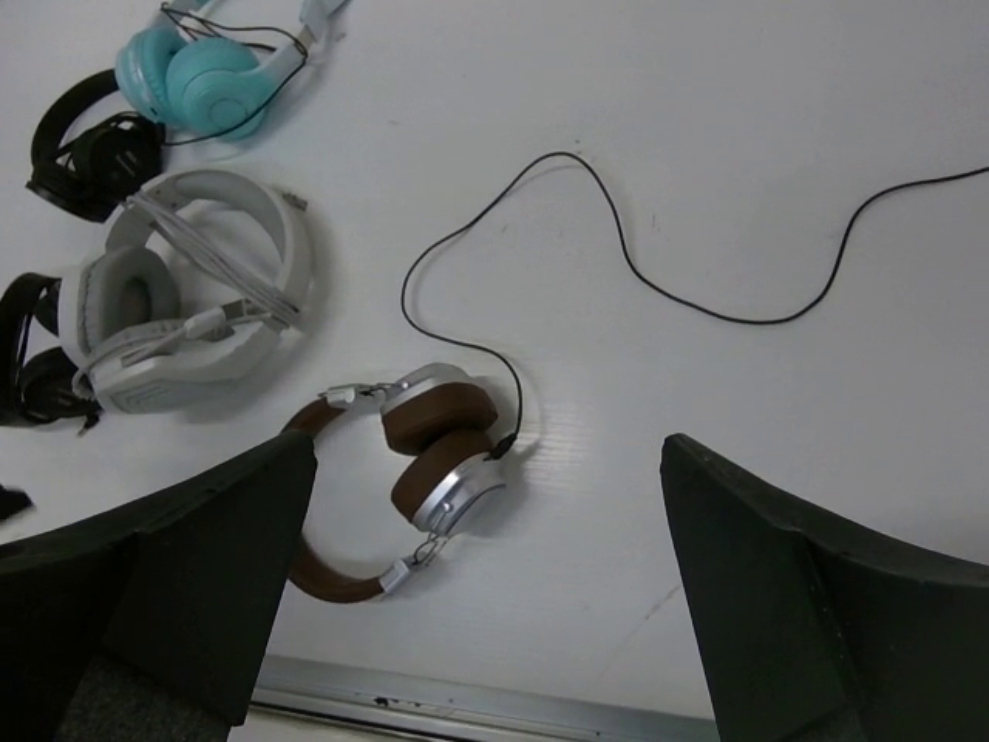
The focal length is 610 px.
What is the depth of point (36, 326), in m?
0.553
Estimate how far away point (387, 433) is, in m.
0.409
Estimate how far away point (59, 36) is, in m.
0.684
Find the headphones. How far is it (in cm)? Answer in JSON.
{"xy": [115, 158], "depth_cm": 55.9}
